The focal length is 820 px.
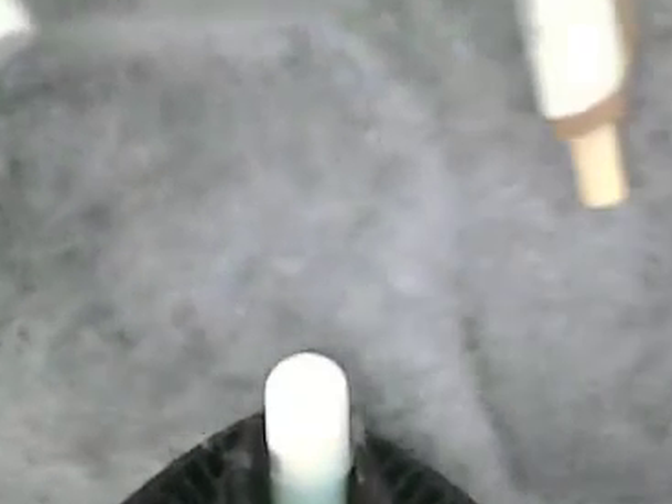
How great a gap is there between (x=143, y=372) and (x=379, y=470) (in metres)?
0.036

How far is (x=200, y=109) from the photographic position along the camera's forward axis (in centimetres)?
10.7

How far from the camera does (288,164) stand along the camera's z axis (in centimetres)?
10.9

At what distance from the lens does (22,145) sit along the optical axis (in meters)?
0.108

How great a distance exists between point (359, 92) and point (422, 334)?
3.4cm

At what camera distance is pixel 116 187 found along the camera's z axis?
4.30 inches

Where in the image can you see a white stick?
(310, 400)

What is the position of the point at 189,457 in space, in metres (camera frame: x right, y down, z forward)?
(-0.021, 0.029, 0.115)

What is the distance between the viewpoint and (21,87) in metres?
0.106

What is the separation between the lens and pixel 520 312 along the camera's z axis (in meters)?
0.114

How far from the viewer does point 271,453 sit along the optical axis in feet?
0.377

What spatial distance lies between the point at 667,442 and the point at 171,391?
7.3cm

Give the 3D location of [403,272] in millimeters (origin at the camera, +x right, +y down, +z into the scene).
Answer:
(9, 3, 112)

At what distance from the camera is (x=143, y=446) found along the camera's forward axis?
0.387 feet
